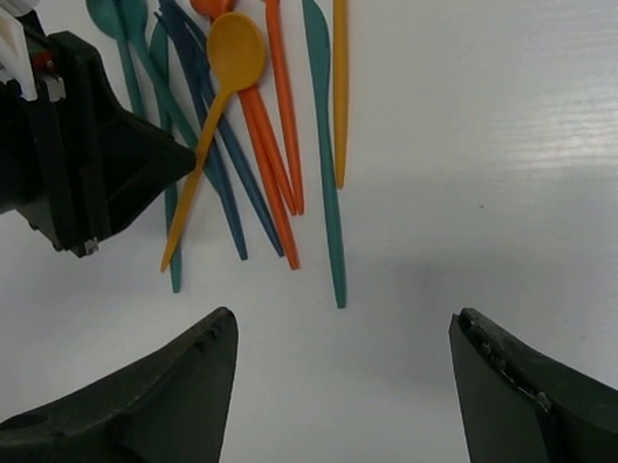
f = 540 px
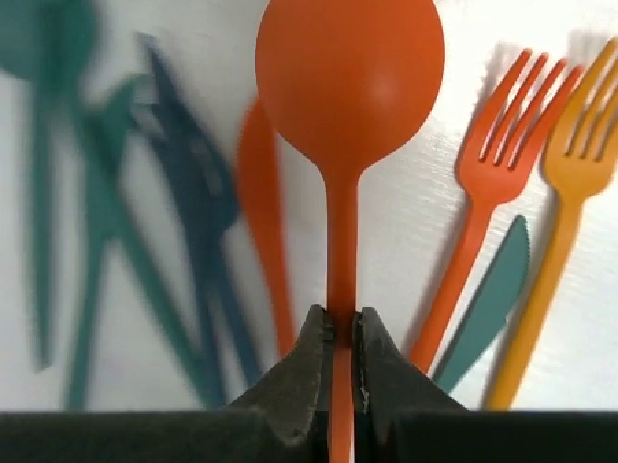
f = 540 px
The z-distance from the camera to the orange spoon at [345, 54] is 11.3 centimeters.
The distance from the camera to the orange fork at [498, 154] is 16.5 centimeters.
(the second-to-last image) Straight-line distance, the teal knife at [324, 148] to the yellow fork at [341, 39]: 6.3 centimeters.
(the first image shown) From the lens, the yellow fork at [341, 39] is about 30.7 centimeters away.
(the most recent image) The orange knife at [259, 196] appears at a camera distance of 17.7 centimeters.
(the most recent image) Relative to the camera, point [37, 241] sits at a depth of 19.2 centimeters.
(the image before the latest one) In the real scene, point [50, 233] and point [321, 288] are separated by 15.2 centimeters, point to point.
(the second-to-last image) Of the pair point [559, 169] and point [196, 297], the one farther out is point [196, 297].
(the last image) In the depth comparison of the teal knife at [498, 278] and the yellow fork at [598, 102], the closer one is the yellow fork.
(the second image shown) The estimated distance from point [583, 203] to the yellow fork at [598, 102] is 3.2 centimeters.
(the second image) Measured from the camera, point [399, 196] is 17.4 centimeters away.
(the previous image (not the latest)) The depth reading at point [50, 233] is 25.3 centimeters.
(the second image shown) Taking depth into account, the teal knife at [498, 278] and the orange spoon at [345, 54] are 10.2 centimeters apart.
